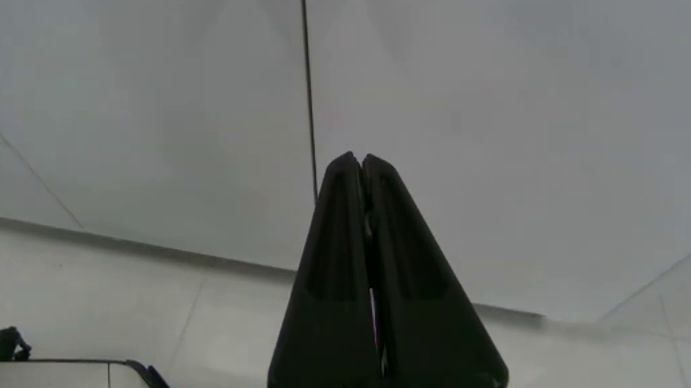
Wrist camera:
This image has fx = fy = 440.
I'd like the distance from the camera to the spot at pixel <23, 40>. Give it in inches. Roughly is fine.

The camera is 14in from the spot at pixel <23, 40>.

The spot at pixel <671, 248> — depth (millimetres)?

The camera is 447mm from the spot at pixel <671, 248>.

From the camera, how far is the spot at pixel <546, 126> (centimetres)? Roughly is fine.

The spot at pixel <546, 126> sits about 34cm away.

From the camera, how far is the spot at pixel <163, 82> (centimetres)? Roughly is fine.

It's 37cm away.

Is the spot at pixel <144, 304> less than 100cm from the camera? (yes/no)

yes

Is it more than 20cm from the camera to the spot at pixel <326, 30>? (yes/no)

yes

